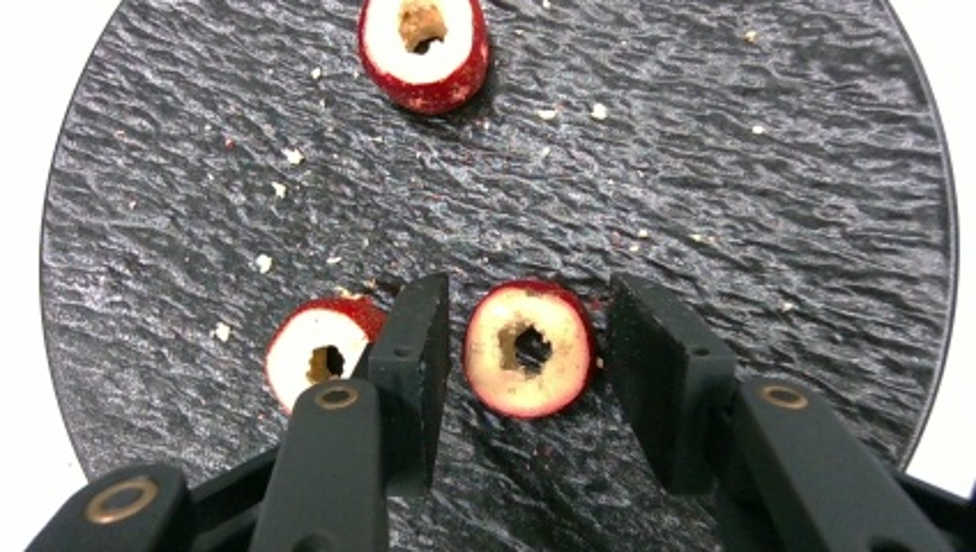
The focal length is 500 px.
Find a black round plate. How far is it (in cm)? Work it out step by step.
Location: (746, 173)
Edge pixels: (42, 276), (951, 276)
Span in pixels = 951 - 42 = 909 px
Real span: about 20.6 cm
Depth = focal length * real span / span in pixels = 500 * 20.6 / 909 = 11.3 cm
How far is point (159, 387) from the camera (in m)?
0.130
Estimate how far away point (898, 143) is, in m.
0.096
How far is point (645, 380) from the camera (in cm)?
8.1
